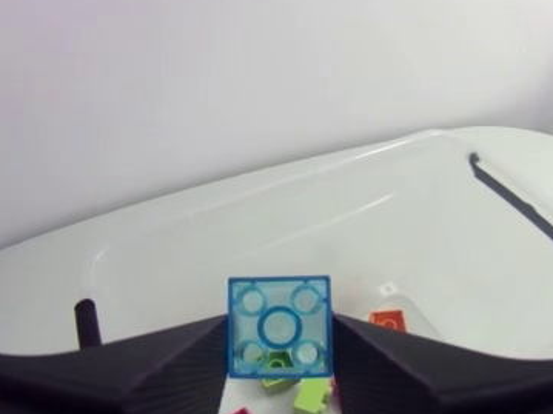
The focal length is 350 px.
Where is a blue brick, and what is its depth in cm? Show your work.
Position in the image: (279, 328)
Opposite edges: (279, 277), (279, 379)
Size in pixels = 379 − 277 = 102 px
True size ≈ 3.1 cm
Depth = focal length × true size / size in pixels = 350 × 3.1 / 102 = 10.6 cm
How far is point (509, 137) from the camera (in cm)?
59.3
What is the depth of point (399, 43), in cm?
47.2
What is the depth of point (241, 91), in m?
0.446
